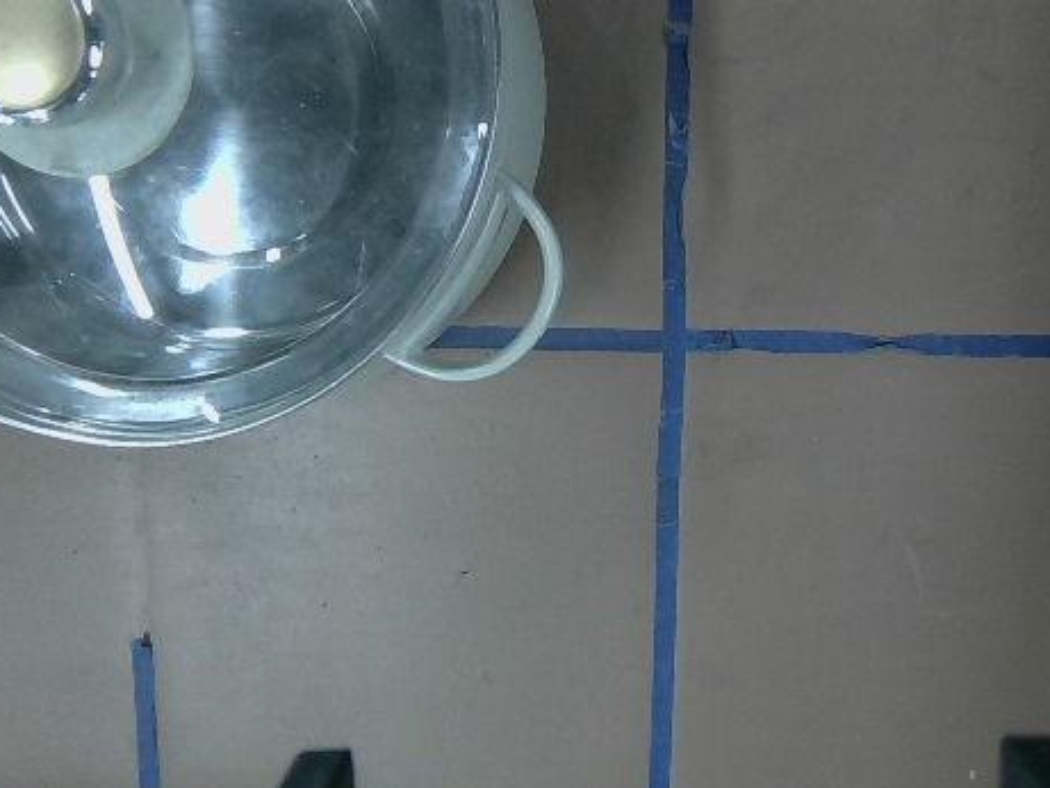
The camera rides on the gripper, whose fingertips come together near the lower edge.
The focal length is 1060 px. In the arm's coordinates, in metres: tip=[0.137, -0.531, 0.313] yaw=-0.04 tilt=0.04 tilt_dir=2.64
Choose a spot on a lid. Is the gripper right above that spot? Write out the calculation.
Lid: pixel (181, 74)
Going straight down, the gripper lands at: (649, 447)
Gap right in the image ≈ -0.128 m
Gap up in the image ≈ 0.134 m
Image right, in the arm's axes = (cos(yaw), sin(yaw)) = (cos(-0.04), sin(-0.04)) = (0.999, -0.040)
Image up, in the arm's axes = (-sin(yaw), cos(yaw)) = (0.040, 0.999)
Move = gap right · image right + gap up · image up = -0.128 · (0.999, -0.040) + 0.134 · (0.040, 0.999) = (-0.123, 0.139) m
Goal = tip + move = (0.137, -0.531) + (-0.123, 0.139) = (0.014, -0.392) m
Distance to move = √((-0.123)² + 0.139²) = 0.186 m
Lined up (within 0.02 m)? 0.186 ≥ 0.02, so no
